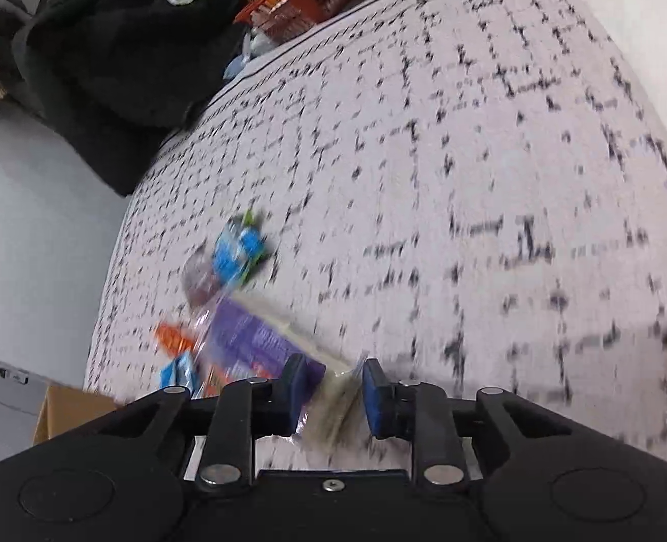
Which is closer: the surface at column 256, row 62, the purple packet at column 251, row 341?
purple packet at column 251, row 341
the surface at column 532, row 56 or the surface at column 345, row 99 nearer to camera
surface at column 532, row 56
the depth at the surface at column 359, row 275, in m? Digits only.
0.195
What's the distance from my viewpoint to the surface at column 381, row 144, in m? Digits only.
0.220
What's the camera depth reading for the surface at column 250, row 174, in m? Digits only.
0.317
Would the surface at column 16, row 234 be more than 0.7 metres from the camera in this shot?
Yep
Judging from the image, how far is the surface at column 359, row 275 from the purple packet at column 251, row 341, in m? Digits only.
0.064
